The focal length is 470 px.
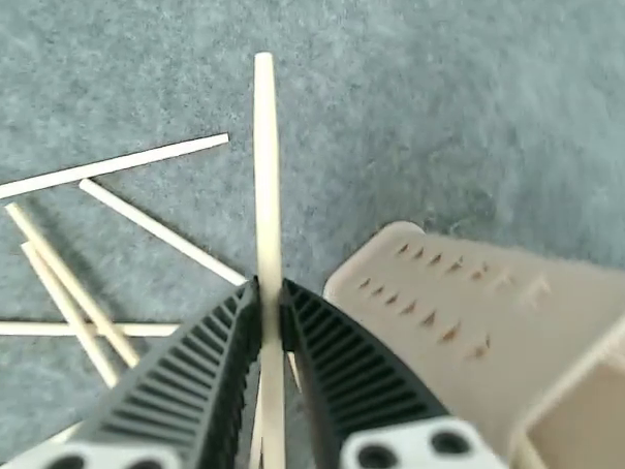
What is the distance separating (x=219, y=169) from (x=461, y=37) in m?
0.150

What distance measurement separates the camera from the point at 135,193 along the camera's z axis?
233mm

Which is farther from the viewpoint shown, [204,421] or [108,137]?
[108,137]

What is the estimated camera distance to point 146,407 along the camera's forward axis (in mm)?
85

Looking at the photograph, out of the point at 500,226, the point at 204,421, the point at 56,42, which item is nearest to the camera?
the point at 204,421

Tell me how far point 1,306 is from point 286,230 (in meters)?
0.144

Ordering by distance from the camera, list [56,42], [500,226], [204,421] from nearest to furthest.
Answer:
[204,421]
[56,42]
[500,226]

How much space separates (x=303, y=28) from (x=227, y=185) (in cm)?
8.8

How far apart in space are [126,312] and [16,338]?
5.3 cm

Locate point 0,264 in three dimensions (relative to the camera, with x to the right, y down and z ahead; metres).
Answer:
(-0.150, 0.015, 0.225)

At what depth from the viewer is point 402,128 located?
0.836 feet

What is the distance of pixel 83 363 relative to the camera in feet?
0.775

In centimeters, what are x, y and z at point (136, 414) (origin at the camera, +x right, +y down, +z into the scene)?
(-3.1, 3.2, 8.3)

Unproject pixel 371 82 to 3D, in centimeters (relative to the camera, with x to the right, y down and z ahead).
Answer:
(3.1, -8.1, 24.9)

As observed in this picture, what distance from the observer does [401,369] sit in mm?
94

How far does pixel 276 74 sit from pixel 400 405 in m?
0.194

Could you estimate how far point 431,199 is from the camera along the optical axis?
0.262 metres

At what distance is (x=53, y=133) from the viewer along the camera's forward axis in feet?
0.733

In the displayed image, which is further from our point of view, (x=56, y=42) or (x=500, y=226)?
(x=500, y=226)

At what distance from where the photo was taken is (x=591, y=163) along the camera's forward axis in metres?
0.278

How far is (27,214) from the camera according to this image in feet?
0.737

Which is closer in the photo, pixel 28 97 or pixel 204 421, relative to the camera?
pixel 204 421

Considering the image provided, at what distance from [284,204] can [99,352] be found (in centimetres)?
12.0
